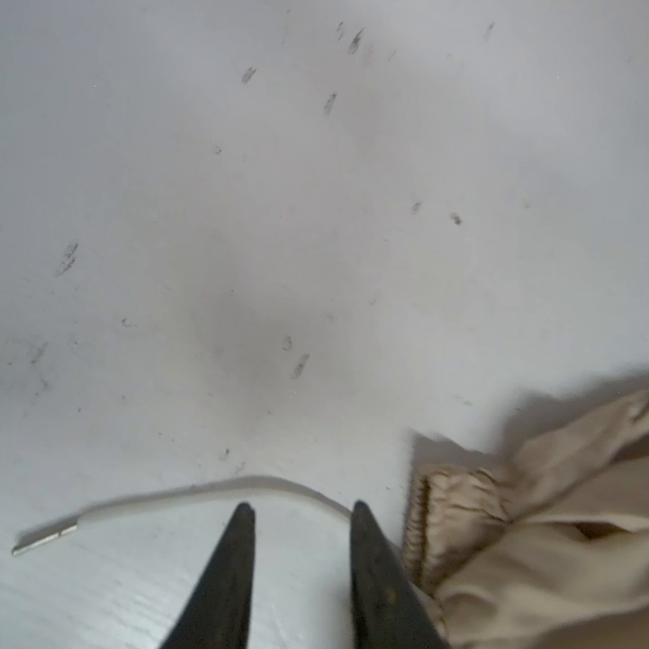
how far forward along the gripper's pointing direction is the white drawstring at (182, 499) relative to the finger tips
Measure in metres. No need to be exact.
0.04 metres
